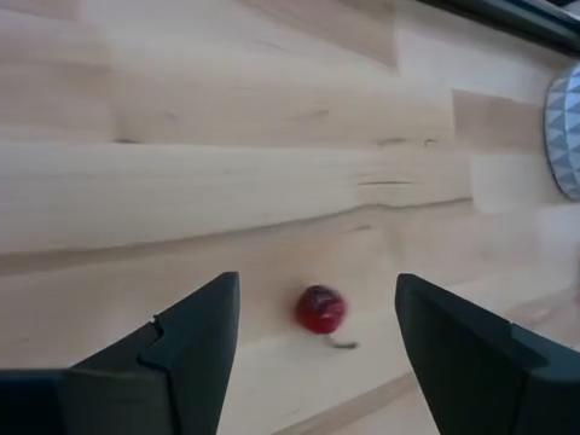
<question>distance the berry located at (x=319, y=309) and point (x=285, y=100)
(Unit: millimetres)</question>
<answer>101 mm</answer>
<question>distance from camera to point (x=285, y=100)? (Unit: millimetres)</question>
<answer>190 mm</answer>
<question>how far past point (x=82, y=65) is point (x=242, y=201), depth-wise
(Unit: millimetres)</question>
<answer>34 mm</answer>
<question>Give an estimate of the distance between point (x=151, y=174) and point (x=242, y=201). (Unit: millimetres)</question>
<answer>41 mm</answer>
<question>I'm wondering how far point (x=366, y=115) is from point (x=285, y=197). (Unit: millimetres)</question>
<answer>74 mm</answer>
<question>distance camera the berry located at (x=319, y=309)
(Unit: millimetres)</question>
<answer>179 mm</answer>
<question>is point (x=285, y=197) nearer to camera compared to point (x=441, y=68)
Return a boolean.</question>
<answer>true</answer>
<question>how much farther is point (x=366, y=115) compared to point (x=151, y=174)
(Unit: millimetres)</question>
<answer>68 mm</answer>
